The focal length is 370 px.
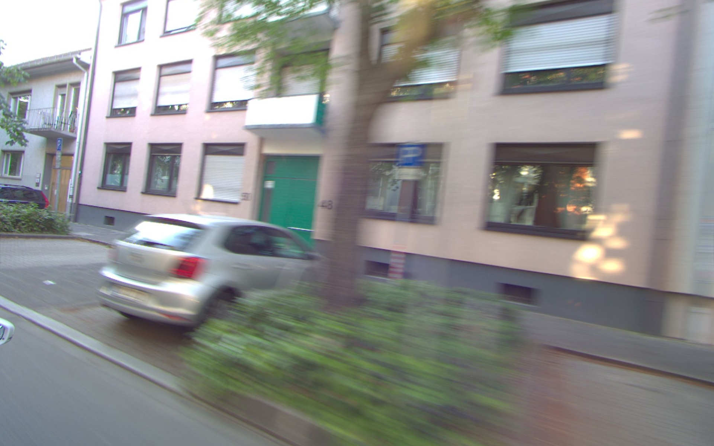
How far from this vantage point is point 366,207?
10.4ft

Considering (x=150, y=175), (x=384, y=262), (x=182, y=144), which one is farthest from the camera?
(x=150, y=175)

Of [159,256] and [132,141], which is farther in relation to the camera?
[132,141]

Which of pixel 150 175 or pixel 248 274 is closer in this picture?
pixel 248 274

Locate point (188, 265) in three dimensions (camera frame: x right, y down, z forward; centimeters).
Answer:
(-187, 34, 403)

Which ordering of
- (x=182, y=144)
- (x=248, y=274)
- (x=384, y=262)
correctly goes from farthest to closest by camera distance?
(x=182, y=144) → (x=384, y=262) → (x=248, y=274)

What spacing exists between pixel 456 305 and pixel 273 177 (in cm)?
821

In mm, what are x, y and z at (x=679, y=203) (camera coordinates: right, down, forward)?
(5938, -525, 6784)

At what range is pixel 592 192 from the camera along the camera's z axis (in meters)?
7.54

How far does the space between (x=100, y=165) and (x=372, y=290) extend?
53.9 ft

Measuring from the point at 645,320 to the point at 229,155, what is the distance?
1204 centimetres

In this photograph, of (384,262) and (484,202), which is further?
(384,262)

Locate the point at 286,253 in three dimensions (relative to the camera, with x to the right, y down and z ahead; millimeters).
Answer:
(-1107, 307, 5661)

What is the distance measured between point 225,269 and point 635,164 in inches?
302

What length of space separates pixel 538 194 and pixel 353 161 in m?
11.9

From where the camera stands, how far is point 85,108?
16813 mm

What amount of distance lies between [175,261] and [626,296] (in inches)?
310

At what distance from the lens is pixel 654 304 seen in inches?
265

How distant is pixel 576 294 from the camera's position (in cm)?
751

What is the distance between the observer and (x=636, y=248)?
7.05m

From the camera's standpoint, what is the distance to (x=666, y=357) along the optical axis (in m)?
5.59

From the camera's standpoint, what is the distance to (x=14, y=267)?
730cm

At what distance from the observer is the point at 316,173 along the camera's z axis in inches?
433
